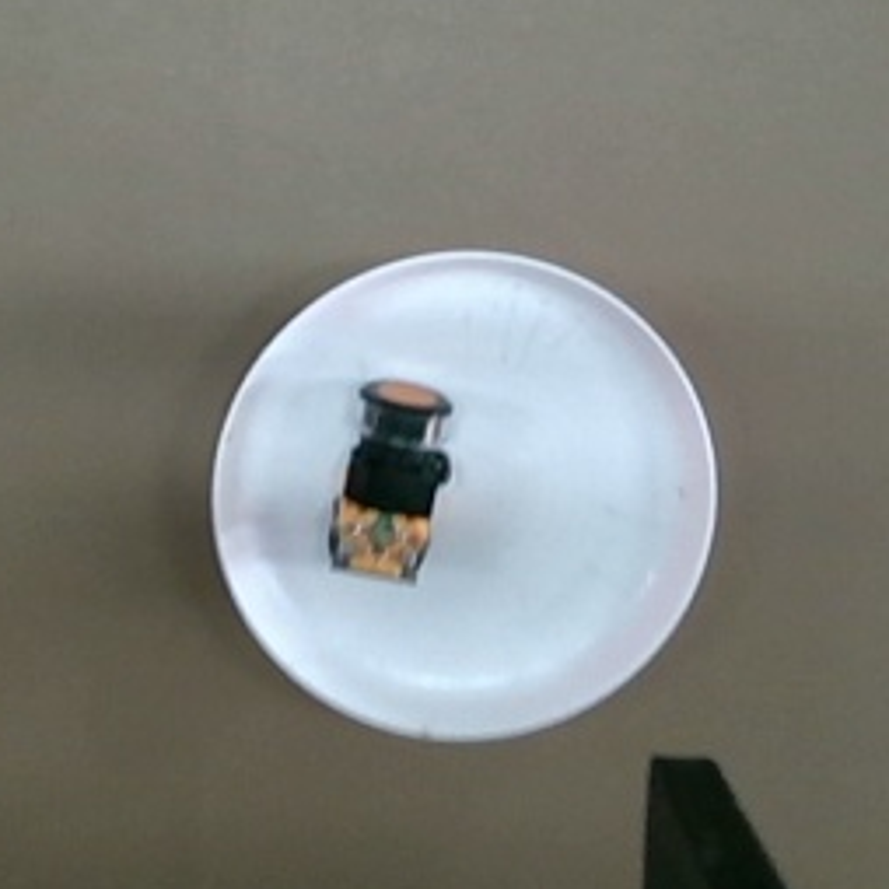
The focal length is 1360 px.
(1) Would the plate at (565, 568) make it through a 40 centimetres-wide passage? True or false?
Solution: True.
